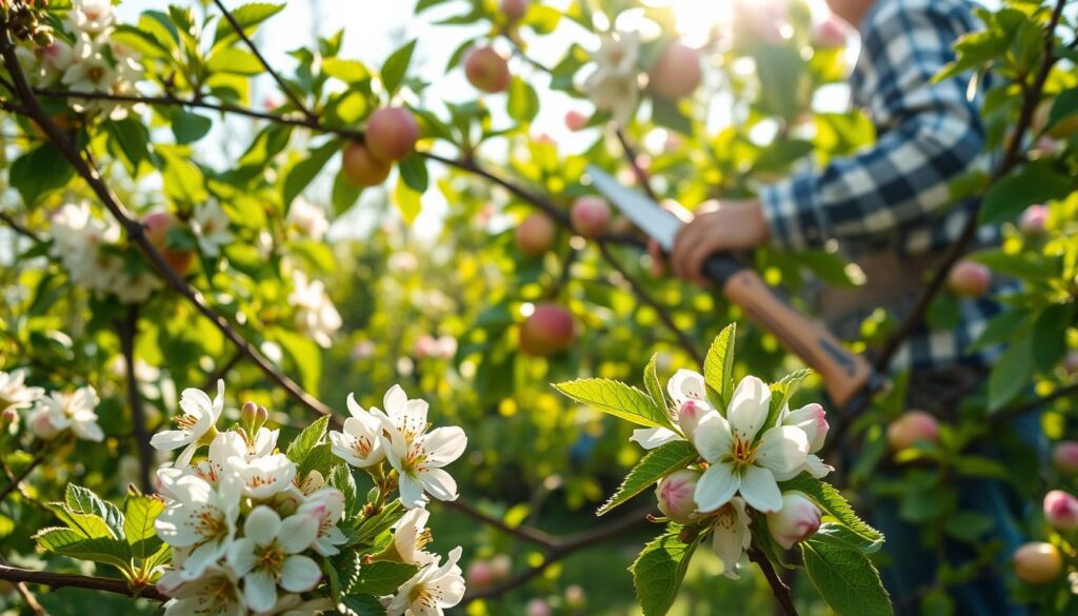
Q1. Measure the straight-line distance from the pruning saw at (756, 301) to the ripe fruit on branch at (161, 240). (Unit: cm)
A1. 45.5

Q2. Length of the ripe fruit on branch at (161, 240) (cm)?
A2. 5.0

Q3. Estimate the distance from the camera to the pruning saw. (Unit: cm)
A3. 98.2

